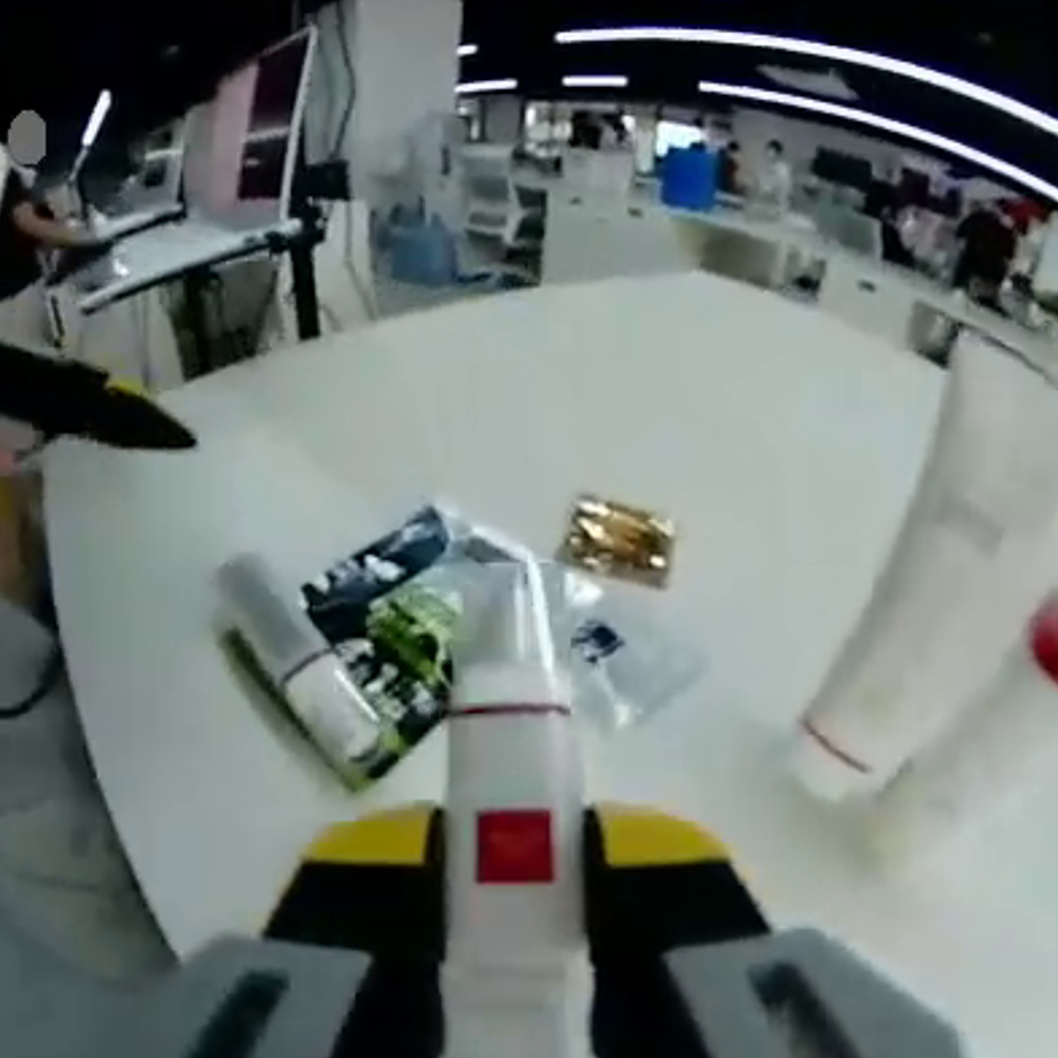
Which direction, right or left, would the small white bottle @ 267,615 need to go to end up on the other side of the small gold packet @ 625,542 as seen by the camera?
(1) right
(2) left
1

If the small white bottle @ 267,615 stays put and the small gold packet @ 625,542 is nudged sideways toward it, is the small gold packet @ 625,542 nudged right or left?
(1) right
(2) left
2

